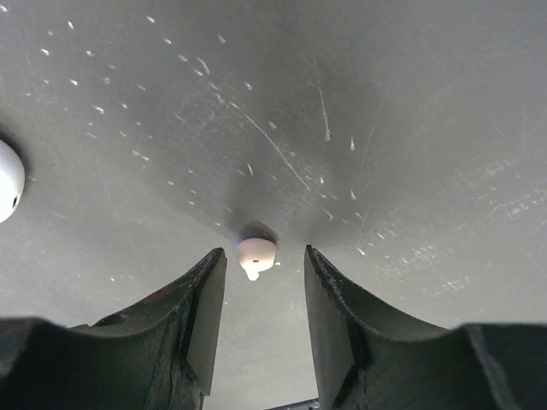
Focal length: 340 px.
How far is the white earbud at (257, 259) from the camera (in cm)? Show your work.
Real size ~ 1.5 cm
Opposite edges: (239, 259), (273, 259)
Apparent size = 273 - 239 = 34 px
Distance from the camera = focal length * real size / apparent size = 340 * 1.5 / 34 = 15.0 cm
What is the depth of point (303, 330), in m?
0.208
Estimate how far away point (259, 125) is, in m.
0.117
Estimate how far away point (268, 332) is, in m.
0.217
